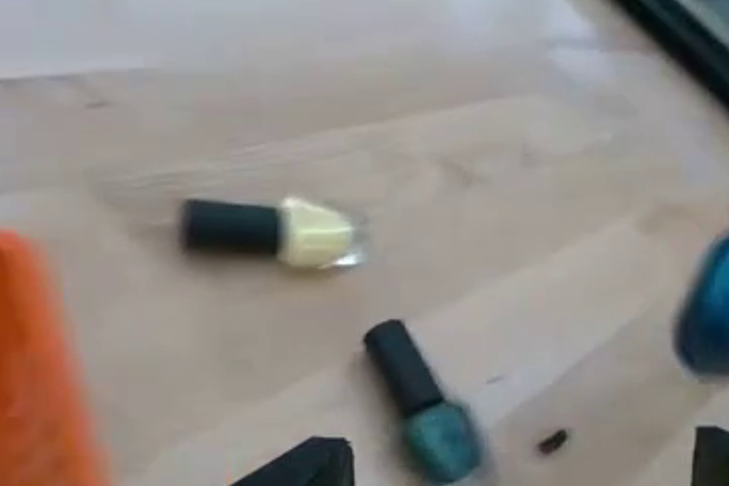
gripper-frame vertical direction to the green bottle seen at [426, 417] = down
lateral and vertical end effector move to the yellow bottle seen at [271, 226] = 72 millimetres left / 15 millimetres up
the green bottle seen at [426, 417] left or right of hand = left
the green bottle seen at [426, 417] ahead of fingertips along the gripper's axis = 82 millimetres
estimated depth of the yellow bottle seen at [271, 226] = 215 millimetres
